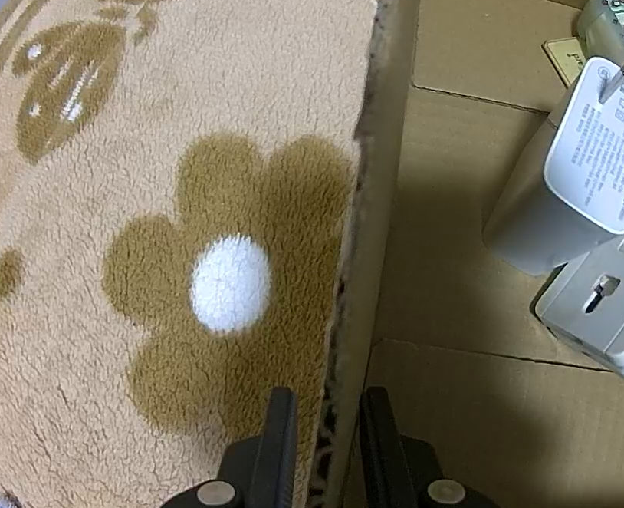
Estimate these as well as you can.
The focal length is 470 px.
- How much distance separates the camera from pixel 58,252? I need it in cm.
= 19
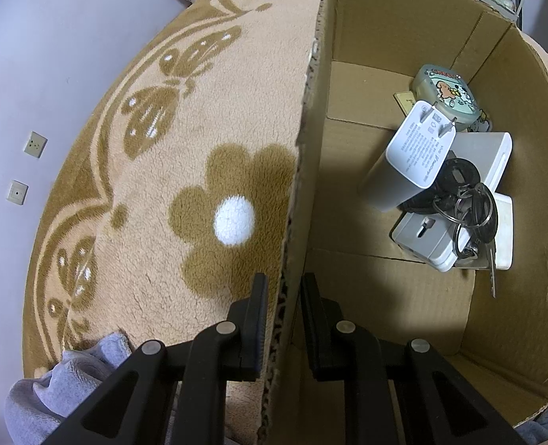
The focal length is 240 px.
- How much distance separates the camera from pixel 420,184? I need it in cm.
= 10
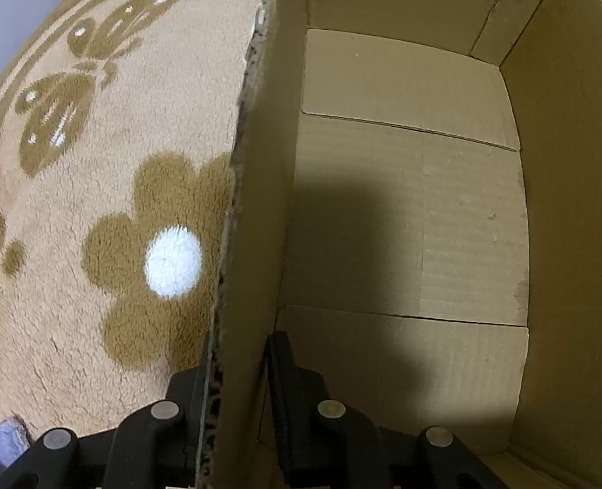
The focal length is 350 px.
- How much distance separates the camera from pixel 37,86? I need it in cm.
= 22
